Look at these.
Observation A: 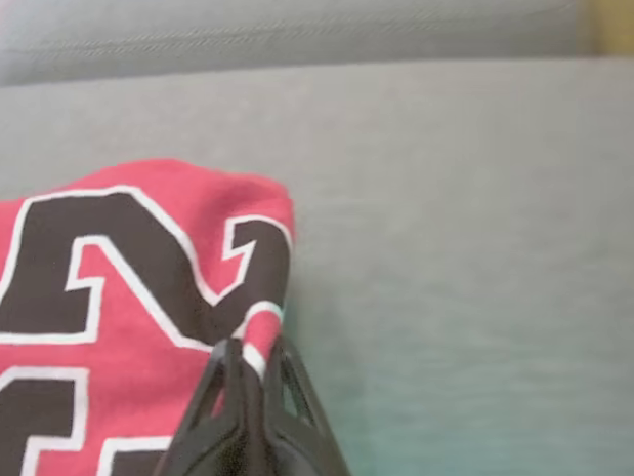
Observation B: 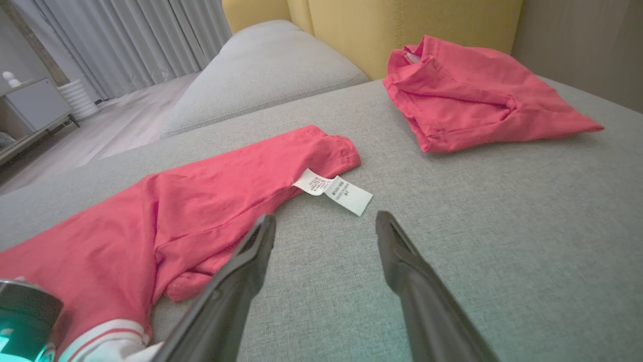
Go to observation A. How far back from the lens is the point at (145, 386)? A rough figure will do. 10 cm.
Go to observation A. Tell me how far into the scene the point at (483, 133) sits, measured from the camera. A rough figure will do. 24 cm.
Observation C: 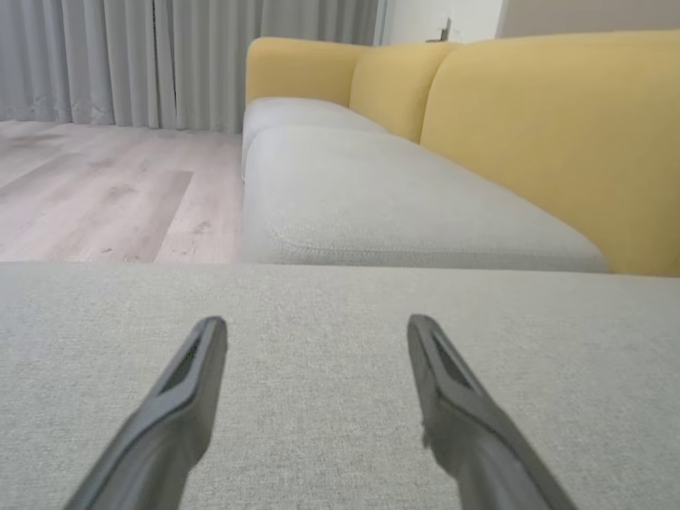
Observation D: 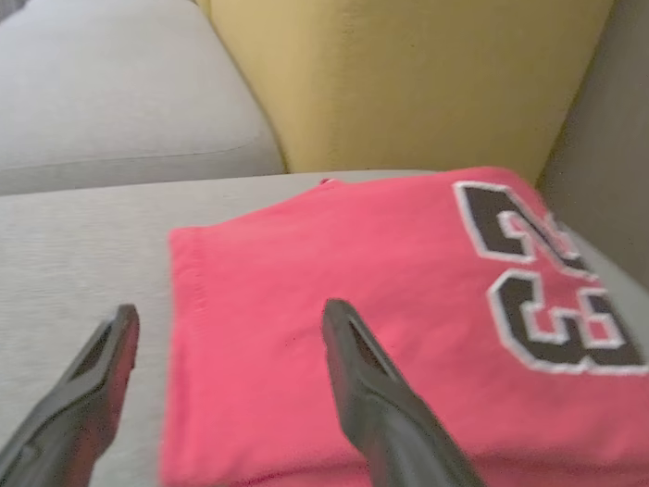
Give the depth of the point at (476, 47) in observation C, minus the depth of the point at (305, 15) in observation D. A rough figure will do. 90 cm.
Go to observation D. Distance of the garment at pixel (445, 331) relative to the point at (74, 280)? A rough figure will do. 20 cm.
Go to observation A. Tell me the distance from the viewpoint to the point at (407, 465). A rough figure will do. 13 cm.
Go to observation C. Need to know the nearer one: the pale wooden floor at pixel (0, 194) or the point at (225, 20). The pale wooden floor at pixel (0, 194).
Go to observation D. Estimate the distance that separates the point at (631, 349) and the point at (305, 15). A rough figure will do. 46 cm.
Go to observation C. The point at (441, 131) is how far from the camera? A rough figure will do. 154 cm.
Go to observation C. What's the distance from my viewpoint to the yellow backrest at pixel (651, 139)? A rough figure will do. 74 cm.
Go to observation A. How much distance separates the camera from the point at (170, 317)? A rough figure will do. 11 cm.
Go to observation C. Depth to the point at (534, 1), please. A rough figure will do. 163 cm.
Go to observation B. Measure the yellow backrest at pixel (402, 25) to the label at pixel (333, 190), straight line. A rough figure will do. 49 cm.
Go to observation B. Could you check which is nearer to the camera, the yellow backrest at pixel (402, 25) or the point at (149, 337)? The point at (149, 337).
